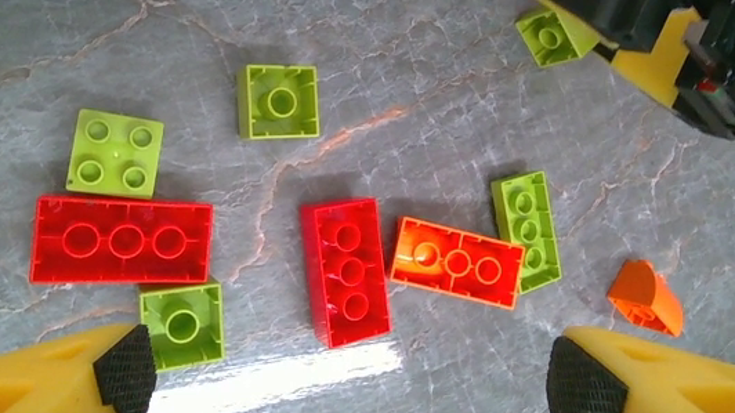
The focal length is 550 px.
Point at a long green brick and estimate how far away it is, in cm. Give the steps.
Location: (527, 223)
Opposite edges: (517, 175), (535, 289)
Span in pixels = √((535 - 517)² + (289 - 175)²) = 115 px
Actual span ≈ 6.5 cm
Depth = focal length · actual span / span in pixels = 550 · 6.5 / 115 = 31.1 cm
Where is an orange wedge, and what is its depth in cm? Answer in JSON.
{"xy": [643, 296], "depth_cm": 32.5}
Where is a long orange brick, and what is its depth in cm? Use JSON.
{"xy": [456, 260], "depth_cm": 27.2}
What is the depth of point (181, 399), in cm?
23.5
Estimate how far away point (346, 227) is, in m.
0.251
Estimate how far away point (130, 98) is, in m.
0.231
